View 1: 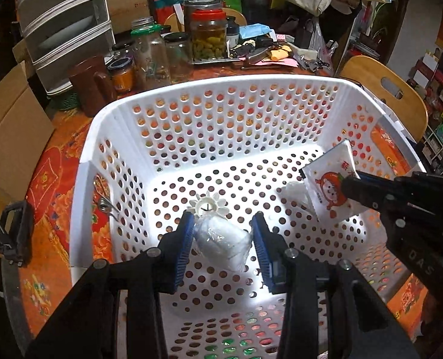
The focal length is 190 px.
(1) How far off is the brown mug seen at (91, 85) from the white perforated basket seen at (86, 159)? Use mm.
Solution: 272
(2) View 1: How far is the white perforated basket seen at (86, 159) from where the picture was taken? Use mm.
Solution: 104
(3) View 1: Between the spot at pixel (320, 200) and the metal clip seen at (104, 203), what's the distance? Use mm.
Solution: 187
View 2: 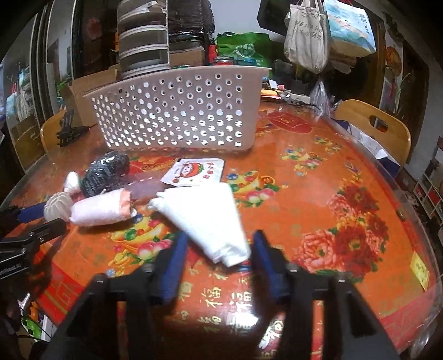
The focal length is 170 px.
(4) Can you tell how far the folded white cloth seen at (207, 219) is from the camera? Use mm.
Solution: 126
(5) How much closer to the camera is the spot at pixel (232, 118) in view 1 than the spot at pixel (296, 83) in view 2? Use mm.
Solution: 382
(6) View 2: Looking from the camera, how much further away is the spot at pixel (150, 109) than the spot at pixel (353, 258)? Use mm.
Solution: 86
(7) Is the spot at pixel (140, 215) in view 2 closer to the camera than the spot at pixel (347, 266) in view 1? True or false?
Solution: False
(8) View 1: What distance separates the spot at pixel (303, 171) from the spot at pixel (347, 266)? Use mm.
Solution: 118
